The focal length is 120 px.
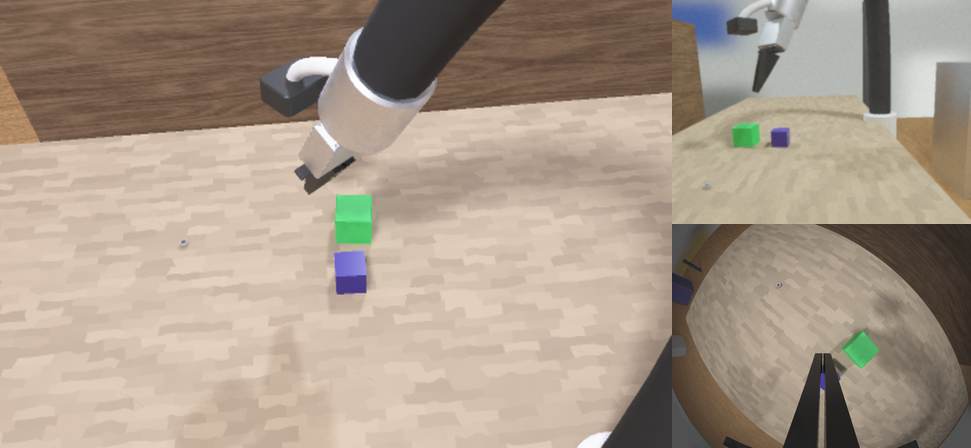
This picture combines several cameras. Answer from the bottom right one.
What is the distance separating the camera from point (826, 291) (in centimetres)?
22.1

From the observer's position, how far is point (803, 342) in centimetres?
21.9

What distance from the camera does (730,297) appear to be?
0.753ft

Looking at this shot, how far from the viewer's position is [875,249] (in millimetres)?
393

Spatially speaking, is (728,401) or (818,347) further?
(728,401)

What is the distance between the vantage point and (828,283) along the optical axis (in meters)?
0.222

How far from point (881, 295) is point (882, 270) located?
0.069 metres

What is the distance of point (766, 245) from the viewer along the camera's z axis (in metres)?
0.232

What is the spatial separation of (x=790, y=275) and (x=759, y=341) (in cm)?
15.6

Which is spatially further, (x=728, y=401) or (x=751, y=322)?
(x=728, y=401)

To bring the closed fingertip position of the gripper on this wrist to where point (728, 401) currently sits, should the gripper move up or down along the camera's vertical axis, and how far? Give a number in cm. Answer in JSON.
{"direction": "down", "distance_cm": 94.9}

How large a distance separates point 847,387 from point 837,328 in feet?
0.381

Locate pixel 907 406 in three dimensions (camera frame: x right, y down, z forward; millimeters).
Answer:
(219, 178, 205)

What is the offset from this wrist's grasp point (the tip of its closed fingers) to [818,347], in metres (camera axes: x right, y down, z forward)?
(-0.008, 0.002, 0.115)

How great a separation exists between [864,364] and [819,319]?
113 millimetres

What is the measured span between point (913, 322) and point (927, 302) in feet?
1.245

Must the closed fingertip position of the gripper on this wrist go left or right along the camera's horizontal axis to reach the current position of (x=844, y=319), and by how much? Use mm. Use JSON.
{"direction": "right", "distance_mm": 41}

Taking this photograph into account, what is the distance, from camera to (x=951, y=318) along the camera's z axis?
309 mm

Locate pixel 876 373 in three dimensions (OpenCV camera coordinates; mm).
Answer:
(112, 75, 212)

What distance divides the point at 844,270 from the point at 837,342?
0.506ft

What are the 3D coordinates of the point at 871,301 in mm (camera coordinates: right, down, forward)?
(102, -71, 217)

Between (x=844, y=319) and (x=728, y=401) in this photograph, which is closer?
(x=844, y=319)

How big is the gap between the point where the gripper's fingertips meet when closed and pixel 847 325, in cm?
13.0

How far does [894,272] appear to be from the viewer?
0.218 metres

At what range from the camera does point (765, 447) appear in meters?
1.120
